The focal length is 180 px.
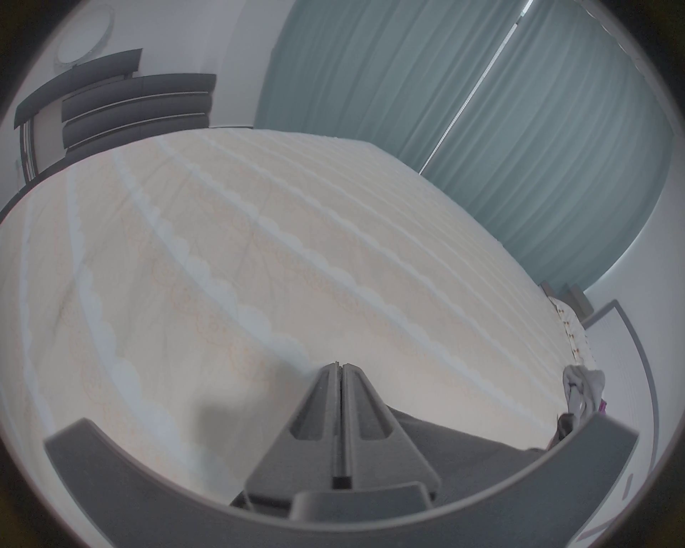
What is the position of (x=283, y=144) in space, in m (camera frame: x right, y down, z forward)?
(-0.124, -0.276, 0.332)

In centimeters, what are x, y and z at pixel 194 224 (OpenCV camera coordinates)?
(-12.2, -4.2, 12.5)

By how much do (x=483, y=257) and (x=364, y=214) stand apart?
0.39 m

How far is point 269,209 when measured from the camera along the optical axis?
174mm

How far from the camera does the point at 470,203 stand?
1057mm

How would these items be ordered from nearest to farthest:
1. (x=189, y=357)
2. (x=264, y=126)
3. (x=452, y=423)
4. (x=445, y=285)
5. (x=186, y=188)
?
1. (x=189, y=357)
2. (x=452, y=423)
3. (x=186, y=188)
4. (x=445, y=285)
5. (x=264, y=126)

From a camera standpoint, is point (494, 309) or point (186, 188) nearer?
point (186, 188)

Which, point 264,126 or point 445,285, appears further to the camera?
point 264,126

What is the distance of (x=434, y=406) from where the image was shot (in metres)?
0.11

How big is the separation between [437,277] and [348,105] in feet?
4.92

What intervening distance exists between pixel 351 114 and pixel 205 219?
1492 millimetres

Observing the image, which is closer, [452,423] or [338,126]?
[452,423]

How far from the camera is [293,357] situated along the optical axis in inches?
3.97

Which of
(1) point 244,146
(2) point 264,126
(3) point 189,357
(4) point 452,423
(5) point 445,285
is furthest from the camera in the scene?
(2) point 264,126

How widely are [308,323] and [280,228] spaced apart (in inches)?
3.69

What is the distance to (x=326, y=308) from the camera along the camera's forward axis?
0.13m

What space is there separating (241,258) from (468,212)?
55.92 inches

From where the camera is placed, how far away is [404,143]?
3.463 feet

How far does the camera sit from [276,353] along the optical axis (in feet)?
0.32

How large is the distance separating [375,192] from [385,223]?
4.28 inches

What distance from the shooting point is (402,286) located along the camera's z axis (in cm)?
18.3

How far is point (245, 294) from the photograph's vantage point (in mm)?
111

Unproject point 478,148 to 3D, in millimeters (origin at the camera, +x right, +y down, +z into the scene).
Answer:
(856, -786, 844)
